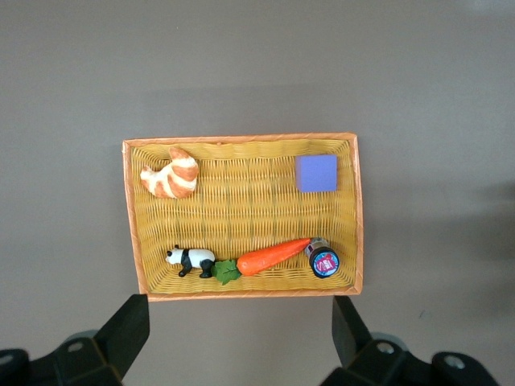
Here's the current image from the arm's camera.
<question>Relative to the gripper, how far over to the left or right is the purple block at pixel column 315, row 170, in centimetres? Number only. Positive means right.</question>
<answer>+10.3</answer>
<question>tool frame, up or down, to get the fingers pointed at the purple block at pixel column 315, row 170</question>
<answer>up</answer>
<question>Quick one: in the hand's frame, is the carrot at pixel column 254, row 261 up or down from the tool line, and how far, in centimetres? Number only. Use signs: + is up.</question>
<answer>-9.2</answer>
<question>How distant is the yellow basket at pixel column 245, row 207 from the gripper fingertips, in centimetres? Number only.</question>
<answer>43.1</answer>
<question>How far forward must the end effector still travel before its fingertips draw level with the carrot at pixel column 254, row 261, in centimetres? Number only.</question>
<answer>39.9</answer>
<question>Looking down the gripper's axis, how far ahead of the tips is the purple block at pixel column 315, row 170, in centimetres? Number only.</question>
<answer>36.7</answer>
